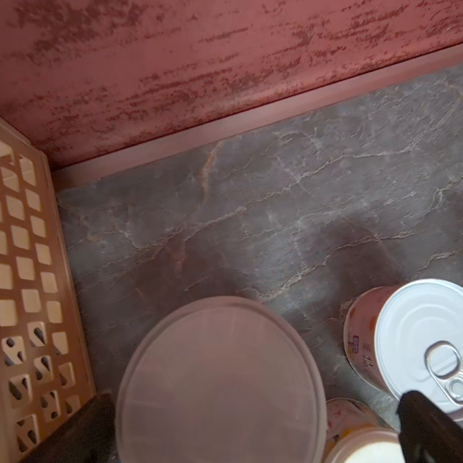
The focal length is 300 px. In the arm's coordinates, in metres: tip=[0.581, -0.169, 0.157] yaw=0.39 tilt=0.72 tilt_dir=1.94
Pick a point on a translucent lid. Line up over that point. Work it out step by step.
Translucent lid: at (220, 402)
Spot straight below the gripper: (256, 407)
Gap right in the image ≈ -0.011 m
Gap up in the image ≈ 0.001 m
Image right, in the arm's axes = (cos(yaw), sin(yaw)) = (cos(0.39), sin(0.39)) = (0.925, 0.380)
Image up, in the arm's axes = (-sin(yaw), cos(yaw)) = (-0.380, 0.925)
Move = gap right * image right + gap up * image up = -0.011 * (0.925, 0.380) + 0.001 * (-0.380, 0.925) = (-0.011, -0.003) m
Target = tip + move = (0.581, -0.169) + (-0.011, -0.003) = (0.570, -0.172) m
Length of the move = sqrt((-0.011)^2 + (-0.003)^2) = 0.011 m
Already lined up (within 0.02 m)? 0.011 < 0.02, so yes
